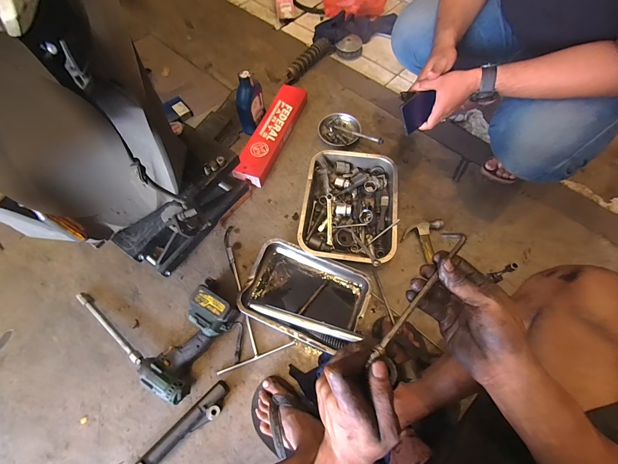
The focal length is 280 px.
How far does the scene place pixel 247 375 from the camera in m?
0.68

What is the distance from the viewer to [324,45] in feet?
4.03

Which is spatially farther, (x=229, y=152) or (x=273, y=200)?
(x=273, y=200)

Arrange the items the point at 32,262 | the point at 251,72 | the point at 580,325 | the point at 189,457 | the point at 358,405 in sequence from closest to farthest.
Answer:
the point at 358,405, the point at 580,325, the point at 189,457, the point at 32,262, the point at 251,72

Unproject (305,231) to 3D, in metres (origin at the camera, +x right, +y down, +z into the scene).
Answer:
(-0.009, -0.001, 0.807)

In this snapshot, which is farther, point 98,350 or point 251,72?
point 251,72

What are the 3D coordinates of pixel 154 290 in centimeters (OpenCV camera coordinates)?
(-43.5, 16.5, 77.7)

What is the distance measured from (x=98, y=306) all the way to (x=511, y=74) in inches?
44.92

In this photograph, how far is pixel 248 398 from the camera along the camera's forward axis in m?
0.66

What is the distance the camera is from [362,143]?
3.299ft

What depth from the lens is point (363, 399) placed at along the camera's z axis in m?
0.24

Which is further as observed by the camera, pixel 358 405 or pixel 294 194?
pixel 294 194

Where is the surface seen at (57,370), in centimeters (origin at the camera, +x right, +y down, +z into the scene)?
(-63.3, 34.7, 69.4)

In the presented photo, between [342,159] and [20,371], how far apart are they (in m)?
1.03

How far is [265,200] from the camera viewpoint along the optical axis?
89.6 centimetres

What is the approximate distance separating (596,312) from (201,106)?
1.27 meters

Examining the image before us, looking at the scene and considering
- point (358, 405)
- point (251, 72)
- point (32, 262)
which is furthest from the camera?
point (251, 72)

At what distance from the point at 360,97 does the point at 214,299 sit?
92.0 centimetres

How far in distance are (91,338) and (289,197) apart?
0.67 metres

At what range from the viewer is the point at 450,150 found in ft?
3.27

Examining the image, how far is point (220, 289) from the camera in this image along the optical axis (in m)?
0.76

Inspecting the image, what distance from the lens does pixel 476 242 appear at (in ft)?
2.64

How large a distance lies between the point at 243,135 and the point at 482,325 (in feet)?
3.19
